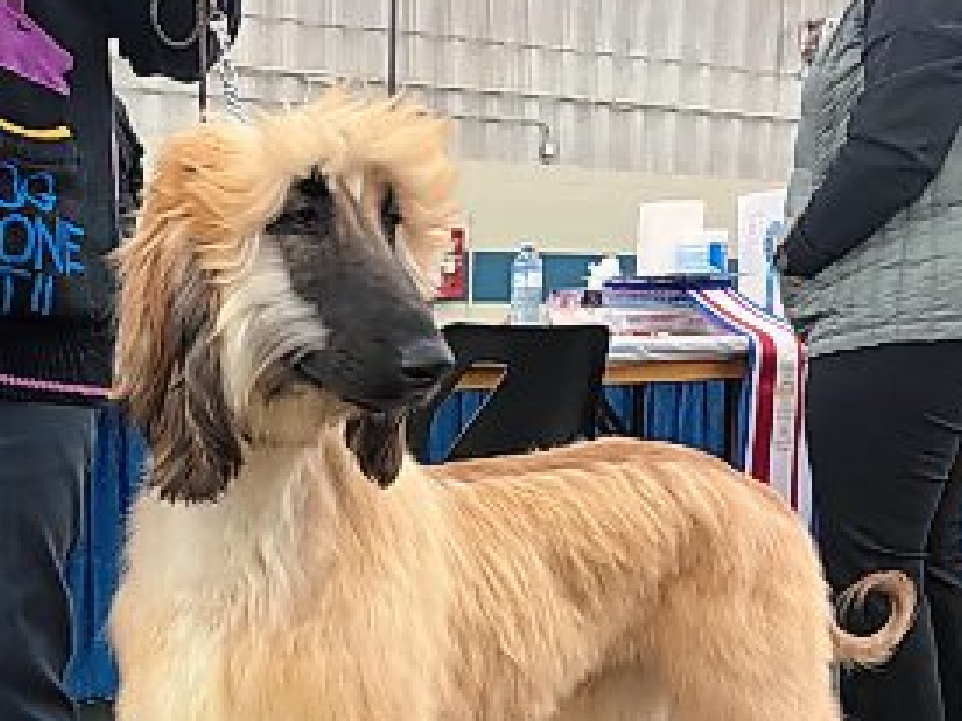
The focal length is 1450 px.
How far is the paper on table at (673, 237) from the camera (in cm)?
403.9
